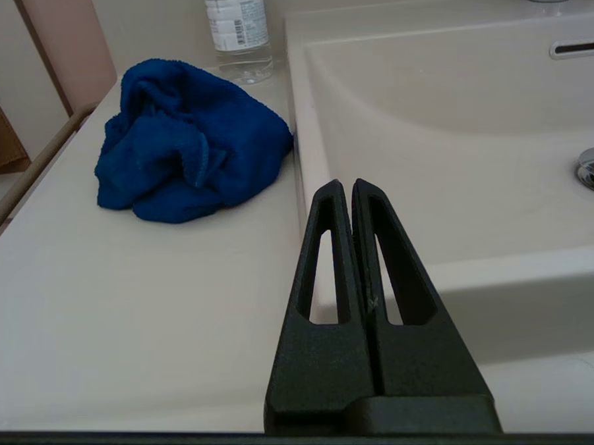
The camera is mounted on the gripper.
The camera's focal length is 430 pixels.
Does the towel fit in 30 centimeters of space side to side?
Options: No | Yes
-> Yes
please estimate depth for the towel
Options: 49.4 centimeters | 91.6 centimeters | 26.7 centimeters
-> 26.7 centimeters
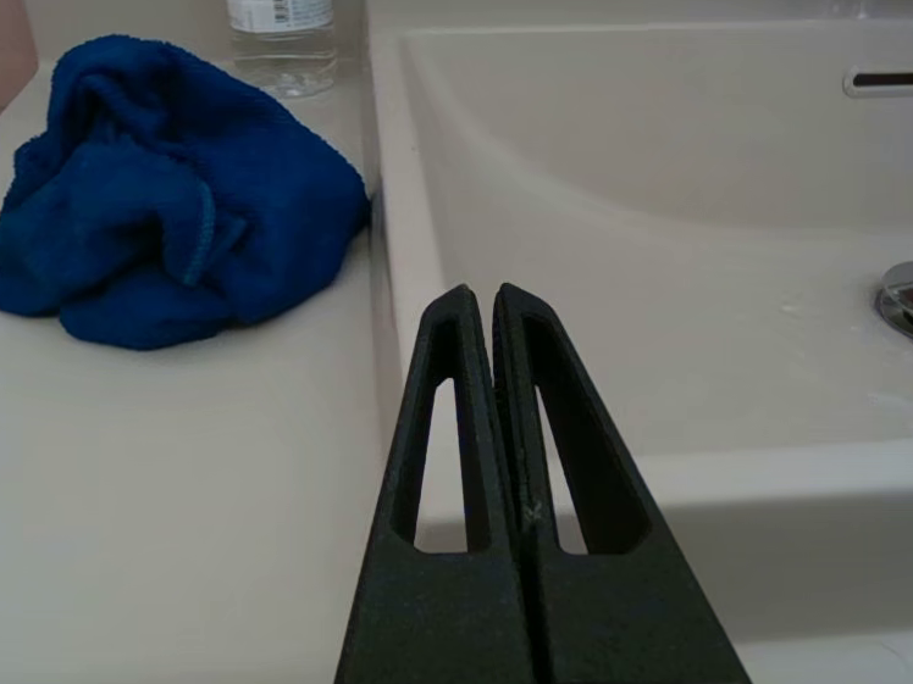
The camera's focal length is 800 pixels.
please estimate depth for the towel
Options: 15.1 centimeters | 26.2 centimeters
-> 26.2 centimeters
